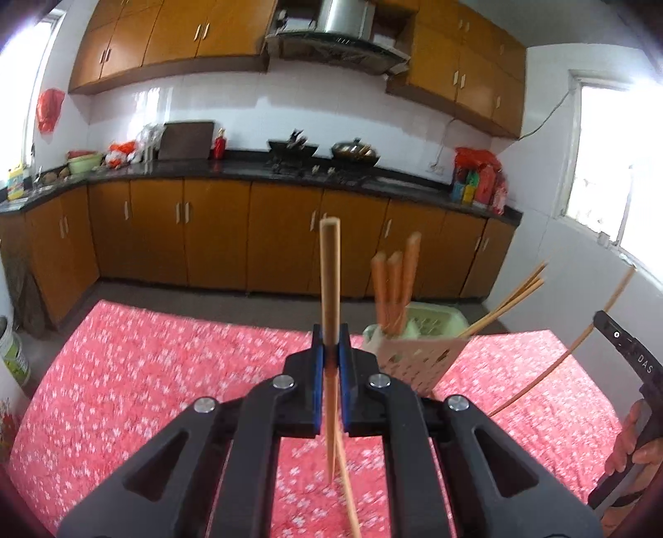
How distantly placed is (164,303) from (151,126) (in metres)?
1.25

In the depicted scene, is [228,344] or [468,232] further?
[468,232]

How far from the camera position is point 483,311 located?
6.015 feet

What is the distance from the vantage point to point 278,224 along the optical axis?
4.348 feet

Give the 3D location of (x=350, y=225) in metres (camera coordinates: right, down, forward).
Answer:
(0.111, -0.246, 1.395)

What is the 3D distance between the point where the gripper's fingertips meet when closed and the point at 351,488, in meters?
0.23

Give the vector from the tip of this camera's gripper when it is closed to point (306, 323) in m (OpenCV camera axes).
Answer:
(-0.132, 0.263, 1.280)

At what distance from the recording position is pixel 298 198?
1275 mm

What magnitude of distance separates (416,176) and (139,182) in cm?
193.5

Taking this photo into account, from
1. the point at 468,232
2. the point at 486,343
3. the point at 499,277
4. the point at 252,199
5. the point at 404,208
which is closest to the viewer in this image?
the point at 486,343

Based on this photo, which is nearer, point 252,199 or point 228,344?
point 228,344

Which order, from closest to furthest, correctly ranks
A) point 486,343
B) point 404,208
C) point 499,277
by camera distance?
point 486,343, point 404,208, point 499,277

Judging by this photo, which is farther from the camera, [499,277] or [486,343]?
[499,277]

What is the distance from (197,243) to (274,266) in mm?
465

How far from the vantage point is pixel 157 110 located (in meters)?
1.28

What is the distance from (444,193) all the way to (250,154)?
4.921 ft

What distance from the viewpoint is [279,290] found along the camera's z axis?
1525 mm

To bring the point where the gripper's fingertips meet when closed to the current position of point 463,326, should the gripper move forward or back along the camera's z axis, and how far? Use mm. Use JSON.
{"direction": "forward", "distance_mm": 167}

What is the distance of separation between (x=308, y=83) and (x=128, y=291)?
73.26 inches

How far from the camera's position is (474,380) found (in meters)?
0.39

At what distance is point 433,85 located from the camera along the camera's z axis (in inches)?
47.95

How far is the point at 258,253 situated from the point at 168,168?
30.22 inches

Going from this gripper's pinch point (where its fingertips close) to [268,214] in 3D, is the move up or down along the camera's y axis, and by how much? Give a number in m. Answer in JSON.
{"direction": "up", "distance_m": 0.328}

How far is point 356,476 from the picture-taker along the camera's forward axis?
8.77 inches

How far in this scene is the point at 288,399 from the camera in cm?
6.9

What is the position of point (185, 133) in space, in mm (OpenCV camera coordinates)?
(-1016, -960, 1378)

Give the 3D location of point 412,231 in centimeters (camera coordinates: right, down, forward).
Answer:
(49.6, -23.6, 147.2)
